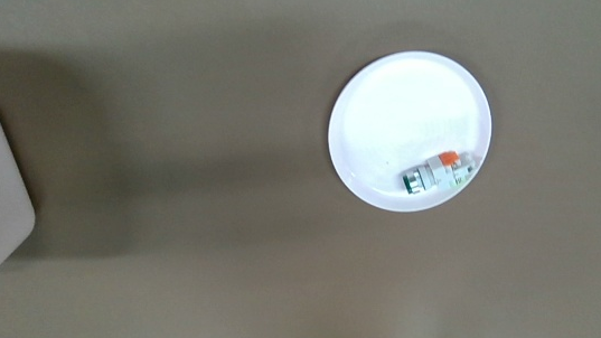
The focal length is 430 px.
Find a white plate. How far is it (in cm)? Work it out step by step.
Position in the image: (412, 108)
Edge pixels: (329, 131), (490, 131)
Apparent size = 490 - 329 = 161 px
Physical size ≈ 18.4 cm
Distance = focal length · physical size / apparent size = 430 · 18.4 / 161 = 49.1 cm
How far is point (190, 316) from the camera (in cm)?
62.6
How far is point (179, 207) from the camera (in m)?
0.540
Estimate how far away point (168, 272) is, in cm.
58.8
